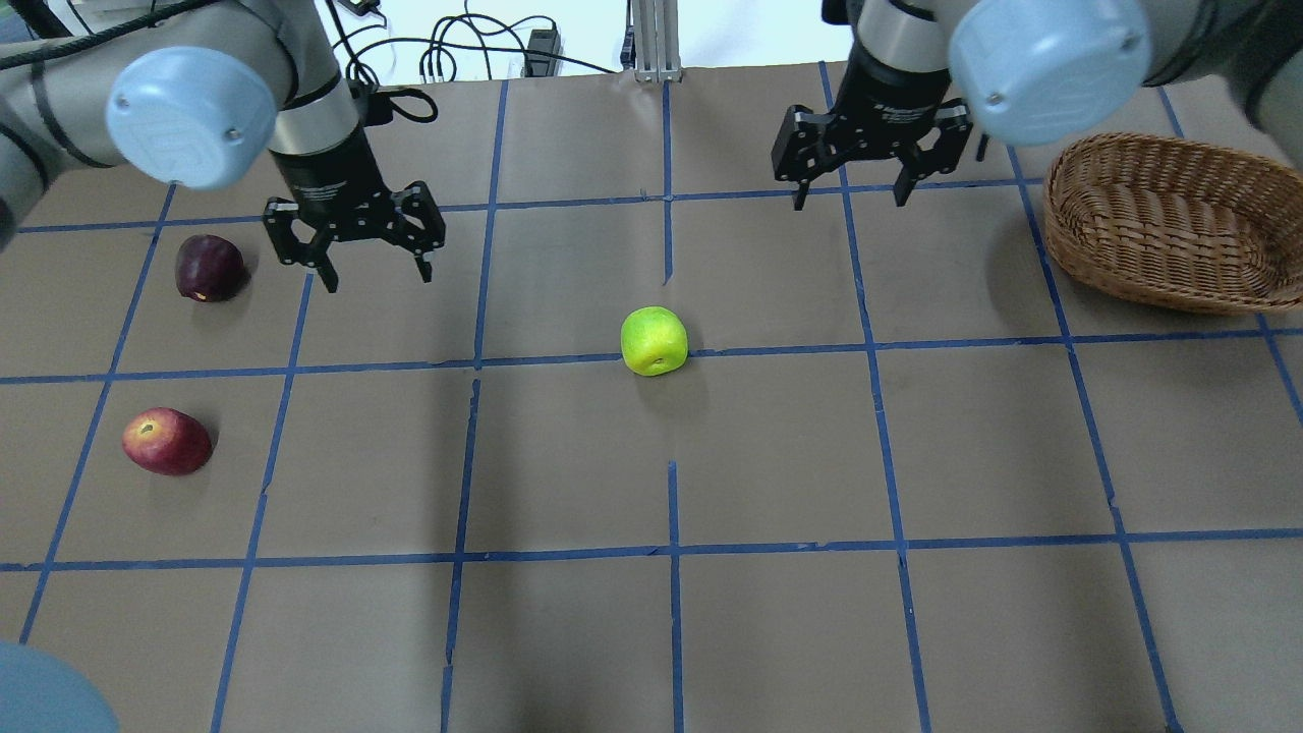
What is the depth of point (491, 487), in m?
0.83
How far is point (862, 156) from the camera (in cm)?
57.3
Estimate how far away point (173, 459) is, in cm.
81.4
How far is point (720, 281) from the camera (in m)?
0.92
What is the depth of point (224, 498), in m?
0.84
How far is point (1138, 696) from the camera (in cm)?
70.3
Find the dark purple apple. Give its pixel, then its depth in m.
(208, 268), 0.904 m
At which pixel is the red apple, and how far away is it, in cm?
(161, 440), 80.2 cm
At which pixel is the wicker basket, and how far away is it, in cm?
(1185, 225), 90.1 cm
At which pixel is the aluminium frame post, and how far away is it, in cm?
(656, 21), 96.7 cm
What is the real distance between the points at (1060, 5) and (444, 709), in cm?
77.2
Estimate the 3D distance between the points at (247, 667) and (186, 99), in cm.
62.5
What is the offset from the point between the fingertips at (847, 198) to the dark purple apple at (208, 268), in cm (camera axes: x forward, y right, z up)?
26.3, -74.2, -2.7
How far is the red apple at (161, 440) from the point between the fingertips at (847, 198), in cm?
78.4
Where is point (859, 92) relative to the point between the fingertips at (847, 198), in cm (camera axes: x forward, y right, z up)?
-14.1, -3.0, 4.1
